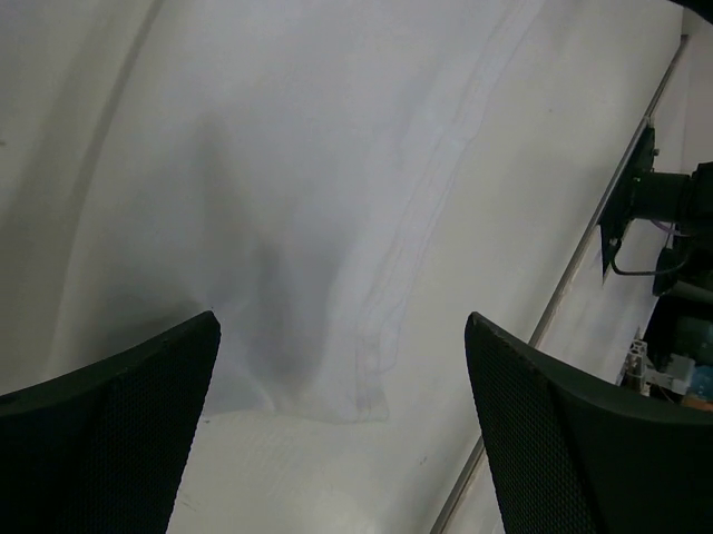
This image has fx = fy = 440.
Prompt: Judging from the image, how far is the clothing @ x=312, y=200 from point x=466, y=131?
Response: 12.2 centimetres

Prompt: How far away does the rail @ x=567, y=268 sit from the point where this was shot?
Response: 49.5 centimetres

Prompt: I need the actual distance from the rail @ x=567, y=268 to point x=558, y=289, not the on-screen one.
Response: 2.9 centimetres

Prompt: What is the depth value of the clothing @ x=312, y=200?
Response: 19.1 centimetres

